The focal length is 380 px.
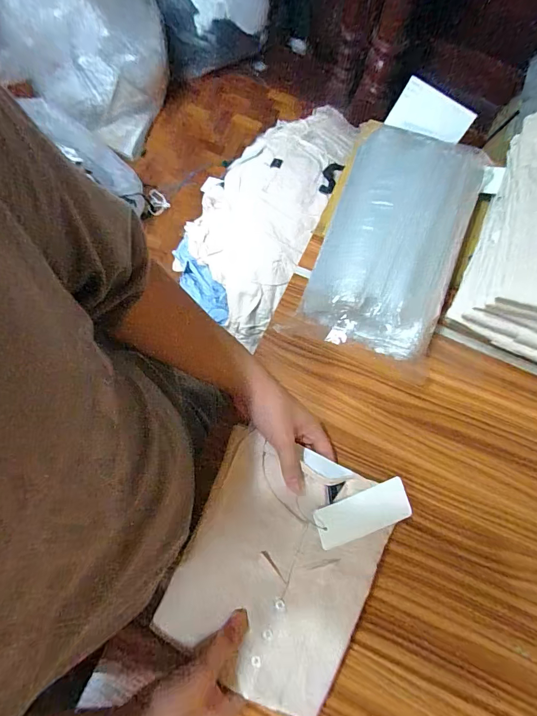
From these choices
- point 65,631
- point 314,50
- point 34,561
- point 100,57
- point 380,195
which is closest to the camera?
point 34,561

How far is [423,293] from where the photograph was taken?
46.3 centimetres

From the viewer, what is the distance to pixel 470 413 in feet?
1.660

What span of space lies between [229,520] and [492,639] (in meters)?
0.335

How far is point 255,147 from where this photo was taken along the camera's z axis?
3.139 feet

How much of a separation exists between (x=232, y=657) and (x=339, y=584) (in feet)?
0.444

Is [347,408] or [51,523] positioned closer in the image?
[51,523]

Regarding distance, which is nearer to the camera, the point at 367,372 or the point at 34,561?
the point at 34,561

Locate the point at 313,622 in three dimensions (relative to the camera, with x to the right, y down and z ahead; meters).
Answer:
(0.049, 0.291, 0.419)

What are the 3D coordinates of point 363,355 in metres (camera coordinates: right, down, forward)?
(0.130, -0.003, 0.520)

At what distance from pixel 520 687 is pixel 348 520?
0.264 meters

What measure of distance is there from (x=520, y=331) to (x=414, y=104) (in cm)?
51.2

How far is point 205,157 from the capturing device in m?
1.537

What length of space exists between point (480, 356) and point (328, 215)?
0.952 feet

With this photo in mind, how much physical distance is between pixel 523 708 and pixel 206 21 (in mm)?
1995

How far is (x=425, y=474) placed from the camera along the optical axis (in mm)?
489

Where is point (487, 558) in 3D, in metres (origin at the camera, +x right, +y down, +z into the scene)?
(0.267, 0.244, 0.463)

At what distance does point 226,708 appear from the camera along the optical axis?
1.248 ft

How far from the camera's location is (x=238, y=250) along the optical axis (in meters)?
0.870

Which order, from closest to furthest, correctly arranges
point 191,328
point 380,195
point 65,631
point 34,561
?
point 34,561 → point 65,631 → point 191,328 → point 380,195

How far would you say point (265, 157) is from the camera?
0.903m

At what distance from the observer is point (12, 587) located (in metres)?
0.199

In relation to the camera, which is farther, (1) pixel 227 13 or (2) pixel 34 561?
(1) pixel 227 13
